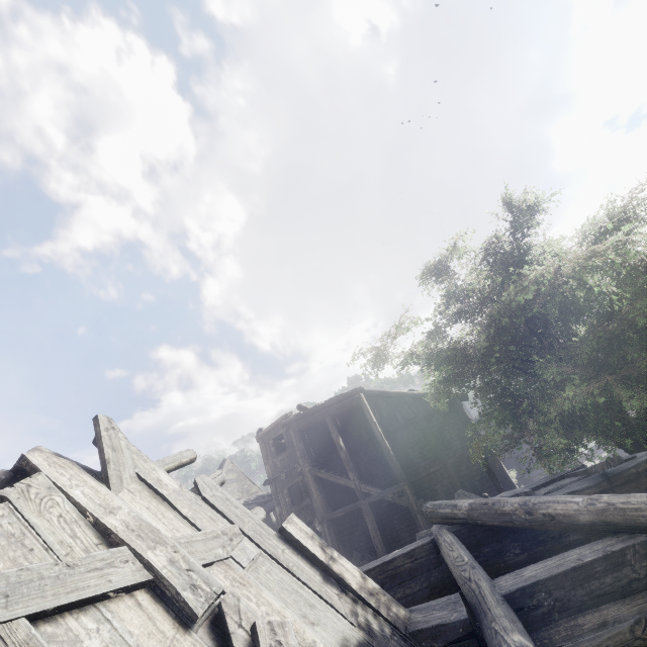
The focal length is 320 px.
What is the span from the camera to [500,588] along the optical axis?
3.84 meters

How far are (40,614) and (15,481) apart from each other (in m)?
1.79

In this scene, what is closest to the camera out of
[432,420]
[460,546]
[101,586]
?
[101,586]

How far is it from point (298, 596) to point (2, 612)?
2.50 m

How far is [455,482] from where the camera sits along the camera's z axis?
18.1 m

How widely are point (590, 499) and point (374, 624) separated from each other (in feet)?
10.6

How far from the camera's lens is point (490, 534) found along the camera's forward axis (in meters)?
5.95

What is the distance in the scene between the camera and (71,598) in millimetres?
2383

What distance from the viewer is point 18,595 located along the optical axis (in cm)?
224

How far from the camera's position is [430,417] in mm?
19938

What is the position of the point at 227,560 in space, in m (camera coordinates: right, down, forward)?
(-1.02, 2.52, 3.44)

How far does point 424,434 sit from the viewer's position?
19547 mm

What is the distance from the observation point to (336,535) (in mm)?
18453

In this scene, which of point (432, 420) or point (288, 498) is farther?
point (432, 420)

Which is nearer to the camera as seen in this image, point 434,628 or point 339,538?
point 434,628

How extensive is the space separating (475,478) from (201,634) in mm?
19057

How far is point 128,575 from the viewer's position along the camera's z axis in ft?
9.00

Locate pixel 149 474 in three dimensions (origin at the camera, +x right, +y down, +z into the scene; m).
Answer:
(-2.18, 1.89, 4.04)

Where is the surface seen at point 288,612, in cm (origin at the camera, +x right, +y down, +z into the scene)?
(-35, 287, 322)

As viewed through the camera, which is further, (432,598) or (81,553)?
(432,598)

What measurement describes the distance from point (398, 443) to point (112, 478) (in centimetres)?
1840

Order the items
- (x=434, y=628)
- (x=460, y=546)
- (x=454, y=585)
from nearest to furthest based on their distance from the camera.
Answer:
(x=434, y=628)
(x=460, y=546)
(x=454, y=585)

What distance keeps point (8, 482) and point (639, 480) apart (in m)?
9.38
